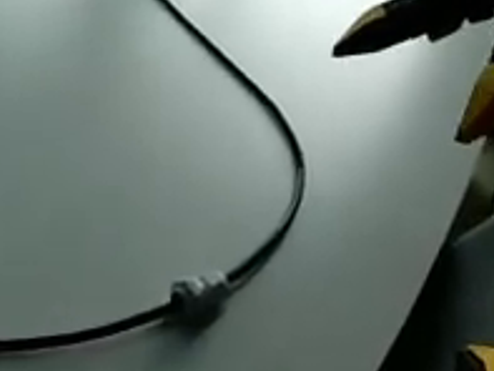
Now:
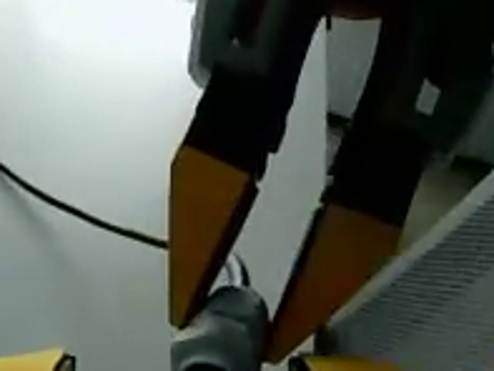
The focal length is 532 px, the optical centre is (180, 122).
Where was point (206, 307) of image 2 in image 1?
moved
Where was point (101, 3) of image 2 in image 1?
out of view
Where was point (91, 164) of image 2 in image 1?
[294, 90]
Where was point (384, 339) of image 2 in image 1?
out of view
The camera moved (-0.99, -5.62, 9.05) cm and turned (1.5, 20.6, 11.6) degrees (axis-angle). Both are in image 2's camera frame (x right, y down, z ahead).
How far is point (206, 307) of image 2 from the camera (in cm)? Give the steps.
In image 1: it moved, so can't triangulate
Depth by eye: about 13.2 cm
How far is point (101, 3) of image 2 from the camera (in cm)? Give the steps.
In image 1: out of view, so can't triangulate
Depth by eye: about 85.1 cm
